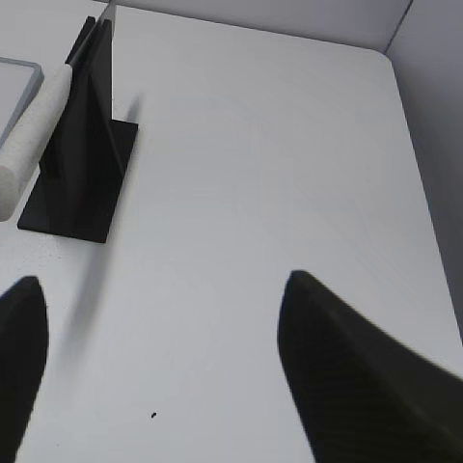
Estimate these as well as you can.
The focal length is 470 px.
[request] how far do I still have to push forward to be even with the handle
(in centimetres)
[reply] 14.9
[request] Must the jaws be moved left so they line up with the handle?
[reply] yes
